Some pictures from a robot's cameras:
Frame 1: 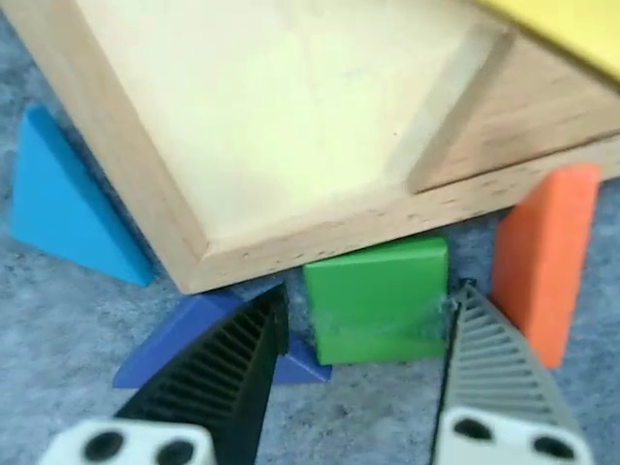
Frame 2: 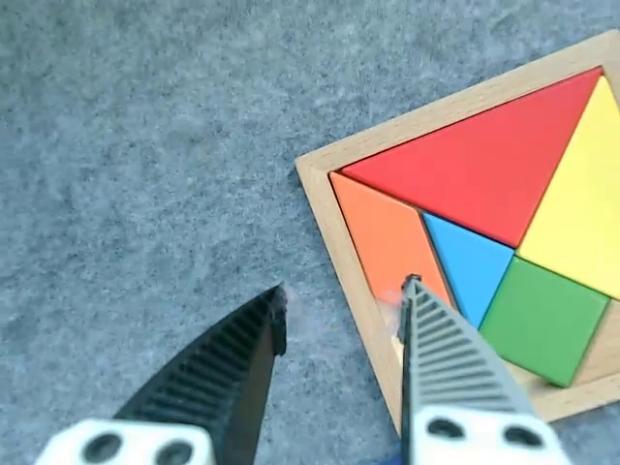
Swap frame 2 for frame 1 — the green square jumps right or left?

Left.

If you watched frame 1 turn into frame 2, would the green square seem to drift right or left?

Right.

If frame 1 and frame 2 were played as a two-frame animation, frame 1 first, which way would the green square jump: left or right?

Right.

